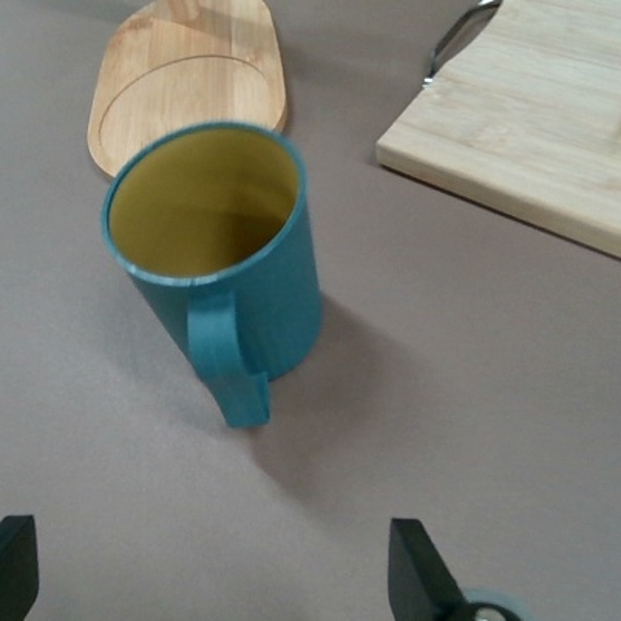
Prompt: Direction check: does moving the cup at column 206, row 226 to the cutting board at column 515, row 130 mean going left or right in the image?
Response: Right

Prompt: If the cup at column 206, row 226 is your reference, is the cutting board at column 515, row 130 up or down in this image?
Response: Up

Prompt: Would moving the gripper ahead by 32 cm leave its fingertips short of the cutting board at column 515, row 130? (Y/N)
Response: N

